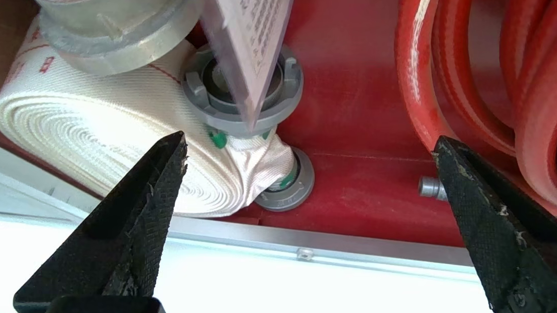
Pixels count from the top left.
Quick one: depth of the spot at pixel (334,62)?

34.6 centimeters

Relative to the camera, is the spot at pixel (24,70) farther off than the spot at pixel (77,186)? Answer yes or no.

no

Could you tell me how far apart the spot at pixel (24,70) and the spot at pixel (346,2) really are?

26.6 centimeters

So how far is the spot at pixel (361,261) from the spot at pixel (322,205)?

11.8 centimeters

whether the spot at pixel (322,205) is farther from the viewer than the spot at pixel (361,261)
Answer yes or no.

yes

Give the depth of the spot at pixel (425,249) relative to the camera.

39.0 centimeters

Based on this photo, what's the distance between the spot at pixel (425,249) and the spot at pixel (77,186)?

42.5 centimeters

